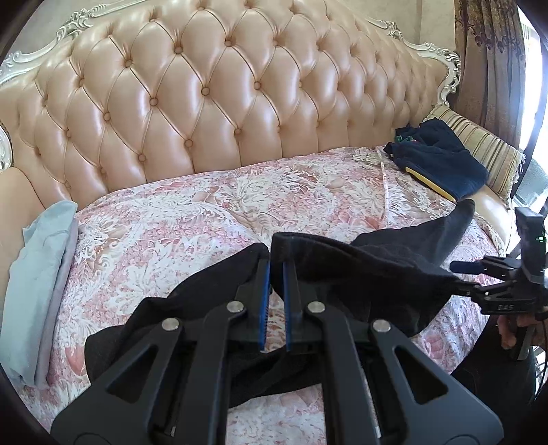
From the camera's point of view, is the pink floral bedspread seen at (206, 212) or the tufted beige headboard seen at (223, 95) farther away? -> the tufted beige headboard
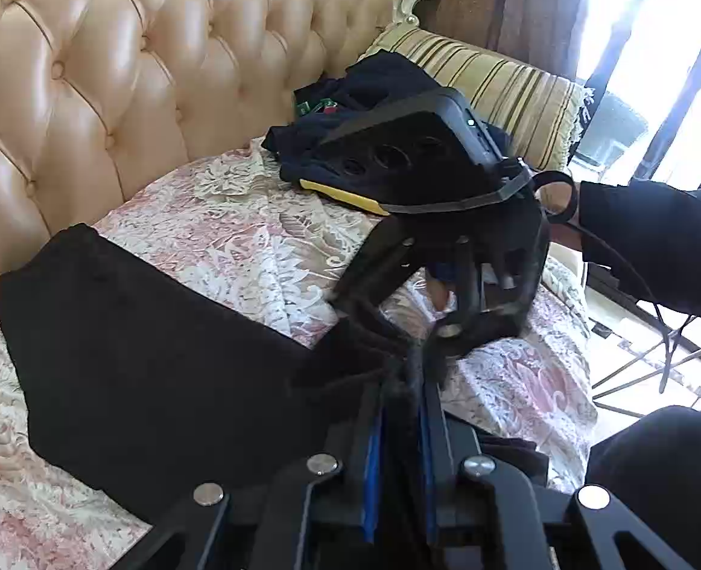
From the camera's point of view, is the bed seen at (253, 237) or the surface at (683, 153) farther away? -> the surface at (683, 153)
